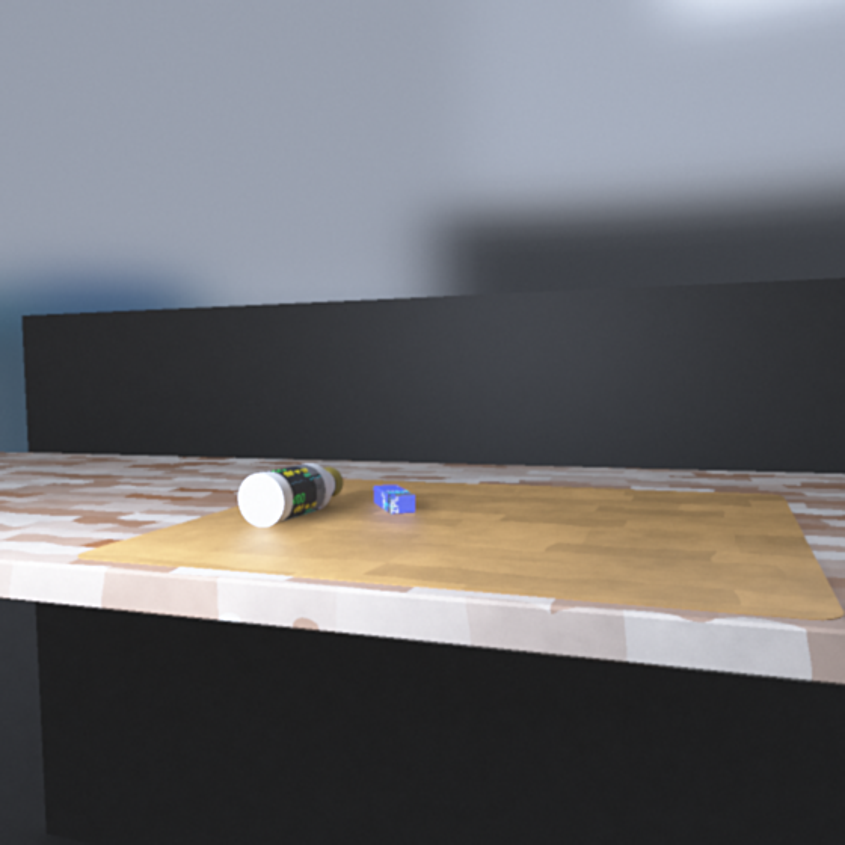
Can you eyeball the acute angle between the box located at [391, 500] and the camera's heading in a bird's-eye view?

16°

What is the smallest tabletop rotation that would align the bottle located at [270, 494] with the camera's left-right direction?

67°

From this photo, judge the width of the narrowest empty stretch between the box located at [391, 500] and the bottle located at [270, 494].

3.2 centimetres

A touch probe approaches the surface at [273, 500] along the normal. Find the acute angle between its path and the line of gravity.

90°

